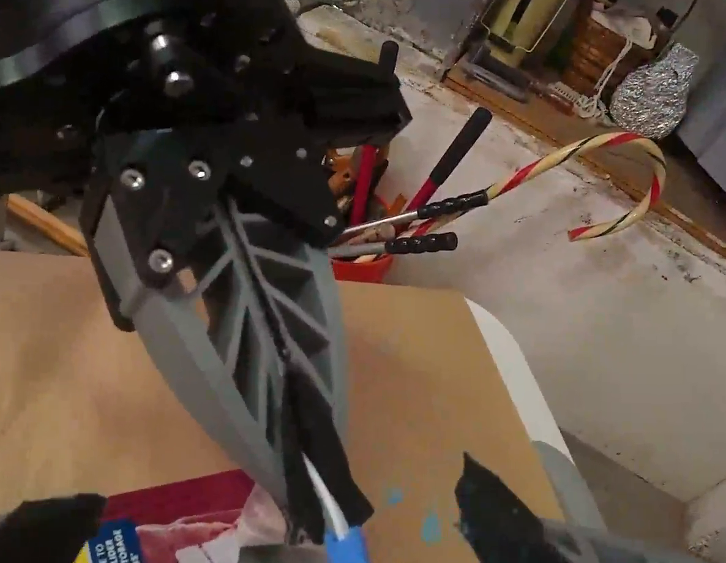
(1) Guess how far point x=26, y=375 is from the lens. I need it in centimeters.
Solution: 23.8
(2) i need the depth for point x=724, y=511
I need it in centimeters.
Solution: 138.3
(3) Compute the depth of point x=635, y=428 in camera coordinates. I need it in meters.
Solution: 1.442
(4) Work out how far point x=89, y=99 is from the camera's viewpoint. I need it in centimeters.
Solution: 13.8
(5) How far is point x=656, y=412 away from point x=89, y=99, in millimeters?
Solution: 1513
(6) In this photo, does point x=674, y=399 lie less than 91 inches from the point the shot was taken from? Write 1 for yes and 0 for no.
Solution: 1
